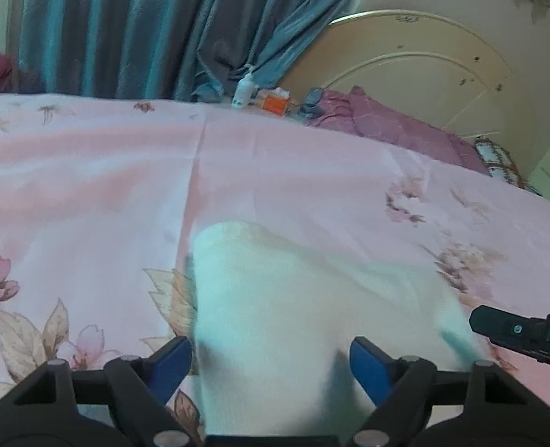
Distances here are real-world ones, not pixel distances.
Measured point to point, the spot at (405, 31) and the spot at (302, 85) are 56 cm apart.
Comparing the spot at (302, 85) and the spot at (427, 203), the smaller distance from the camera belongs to the spot at (427, 203).
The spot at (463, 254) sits 34 cm from the camera.
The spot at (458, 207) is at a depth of 42 cm.
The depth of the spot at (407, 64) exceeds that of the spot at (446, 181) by 96 cm.
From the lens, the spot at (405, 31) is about 130 cm away.
